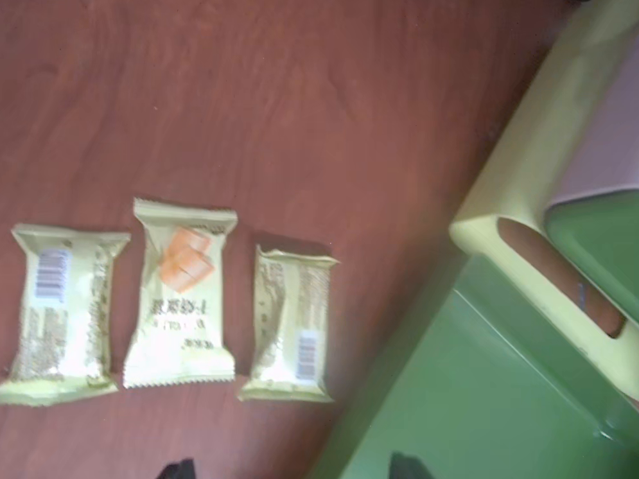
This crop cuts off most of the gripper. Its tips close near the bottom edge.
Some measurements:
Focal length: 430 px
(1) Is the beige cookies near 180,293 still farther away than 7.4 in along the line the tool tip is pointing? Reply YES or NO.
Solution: NO
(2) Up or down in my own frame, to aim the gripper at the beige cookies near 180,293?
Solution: down
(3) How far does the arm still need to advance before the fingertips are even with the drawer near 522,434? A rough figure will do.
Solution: 13 cm
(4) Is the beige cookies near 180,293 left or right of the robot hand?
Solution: left
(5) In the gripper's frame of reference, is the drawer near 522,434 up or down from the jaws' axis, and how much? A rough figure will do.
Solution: down: 16 cm
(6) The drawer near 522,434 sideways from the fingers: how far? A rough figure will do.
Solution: right: 15 cm
